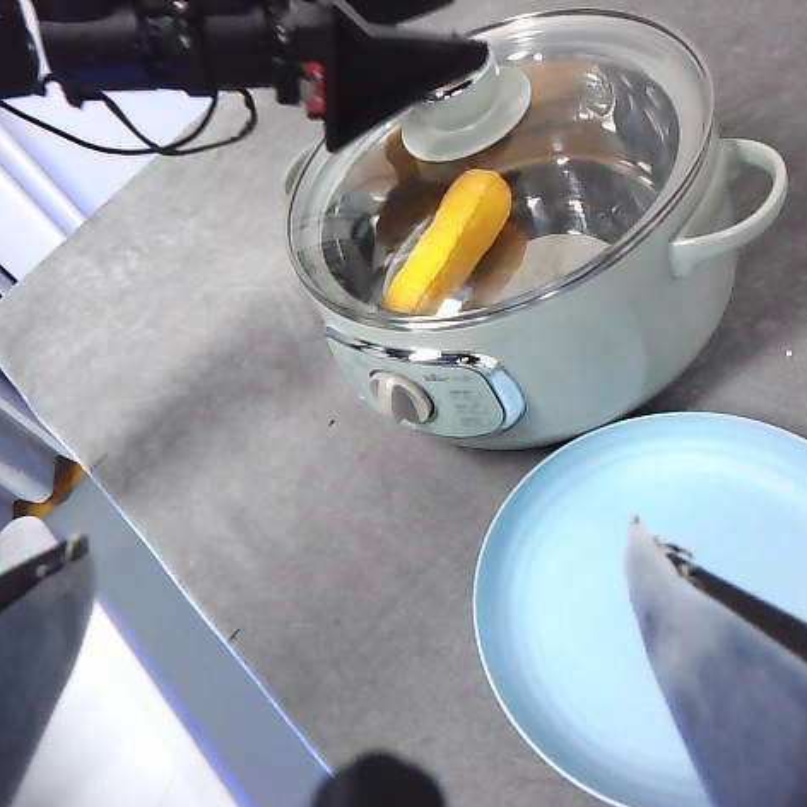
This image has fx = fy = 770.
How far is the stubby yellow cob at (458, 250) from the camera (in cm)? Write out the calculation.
Actual size ≈ 3.8 cm
Edge pixels: (426, 231), (477, 262)
Size in the image = √((477 − 426)² + (262 − 231)²) = 60 px
Depth = focal length × actual size ÷ size in the image = 770 × 3.8 ÷ 60 = 48.8 cm
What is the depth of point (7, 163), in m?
1.387
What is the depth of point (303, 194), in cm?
48.2
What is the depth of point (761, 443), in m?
0.395
